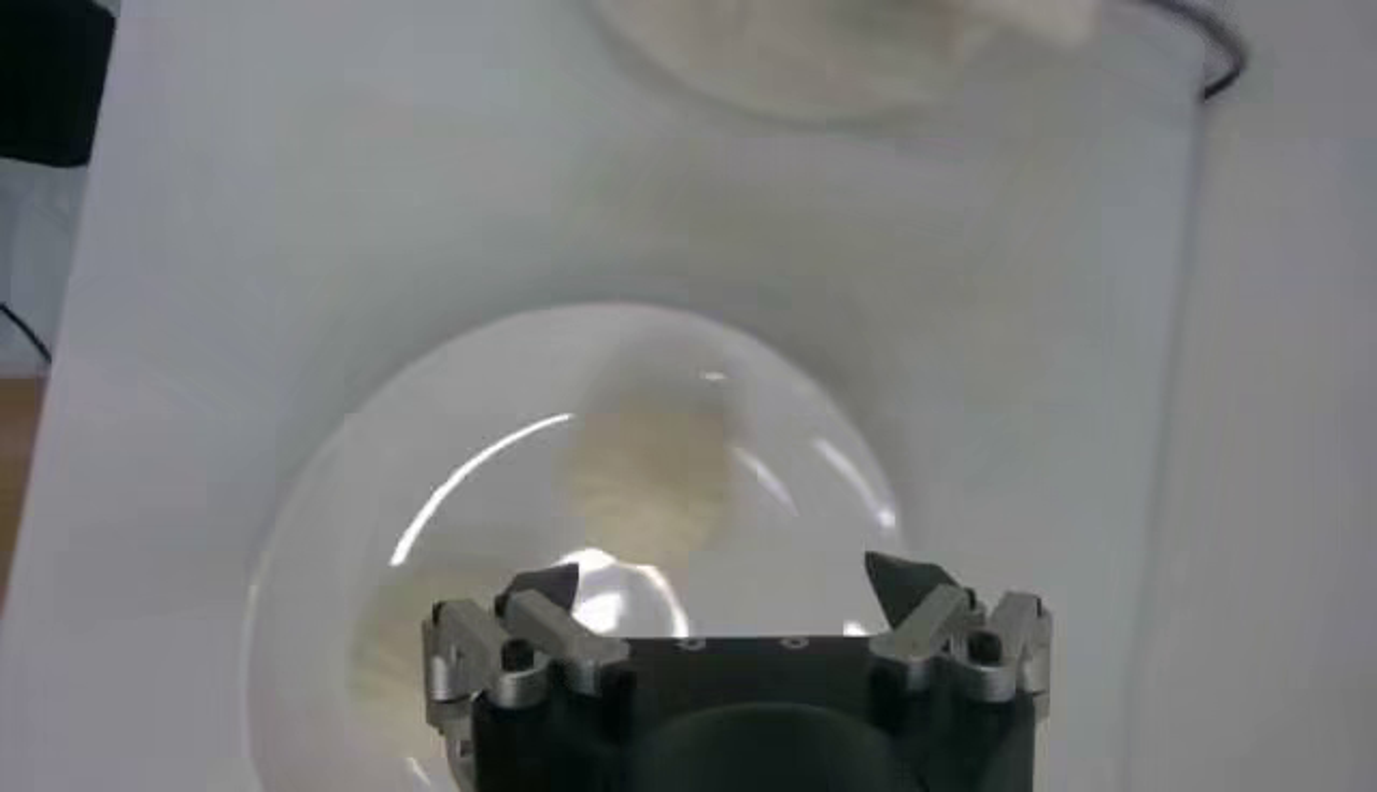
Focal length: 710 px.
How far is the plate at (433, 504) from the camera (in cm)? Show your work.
Actual span ≈ 28.8 cm
Edges: (247, 638), (844, 416)
Span in the image = √((844 - 247)² + (638 - 416)²) = 637 px
Distance from the camera = focal length · actual span / span in the image = 710 · 28.8 / 637 = 32.1 cm
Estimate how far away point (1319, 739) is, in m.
0.494
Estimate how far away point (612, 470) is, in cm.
34.6
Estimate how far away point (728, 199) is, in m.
0.371
